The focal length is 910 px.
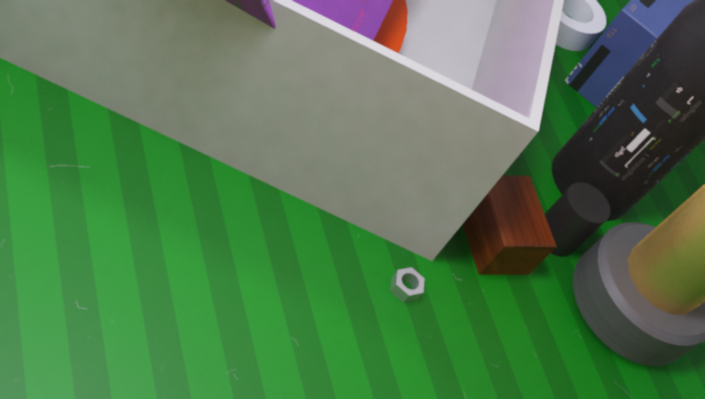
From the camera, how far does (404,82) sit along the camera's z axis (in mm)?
427

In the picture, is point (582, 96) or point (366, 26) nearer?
point (366, 26)

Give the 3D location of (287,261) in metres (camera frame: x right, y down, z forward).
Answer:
(-0.035, 0.033, 0.481)

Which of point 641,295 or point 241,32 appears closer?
point 241,32

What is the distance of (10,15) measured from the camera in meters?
0.47

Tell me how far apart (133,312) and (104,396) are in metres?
0.04

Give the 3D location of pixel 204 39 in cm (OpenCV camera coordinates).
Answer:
(-7.2, -7.8, 44.1)

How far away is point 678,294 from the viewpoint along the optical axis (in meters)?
0.50

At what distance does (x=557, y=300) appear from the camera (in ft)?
1.75

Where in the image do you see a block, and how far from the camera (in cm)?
(509,229), 50.6 cm

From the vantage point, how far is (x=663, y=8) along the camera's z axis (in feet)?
2.04

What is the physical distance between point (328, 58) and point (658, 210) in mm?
295

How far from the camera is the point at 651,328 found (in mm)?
502

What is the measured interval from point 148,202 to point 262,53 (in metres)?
0.10

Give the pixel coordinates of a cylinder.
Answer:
(576, 217)

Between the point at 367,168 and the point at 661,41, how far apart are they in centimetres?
18.4

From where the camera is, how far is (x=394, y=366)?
46.8cm

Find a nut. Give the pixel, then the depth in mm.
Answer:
(410, 278), 499 mm

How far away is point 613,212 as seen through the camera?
58.1 centimetres
